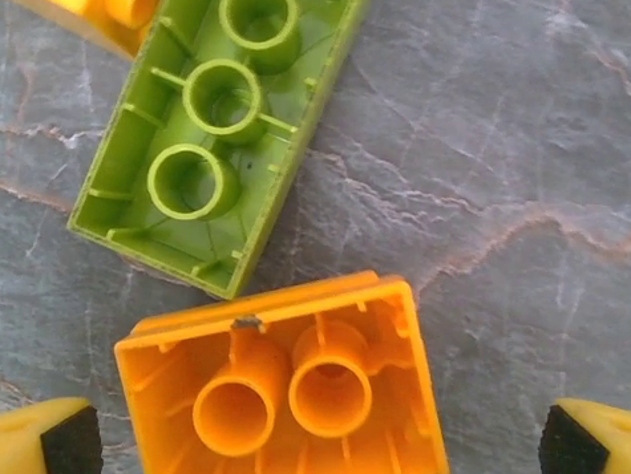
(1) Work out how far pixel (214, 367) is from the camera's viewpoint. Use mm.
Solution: 107 mm
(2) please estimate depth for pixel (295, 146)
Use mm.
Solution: 96 mm
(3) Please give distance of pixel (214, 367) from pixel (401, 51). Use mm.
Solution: 77 mm
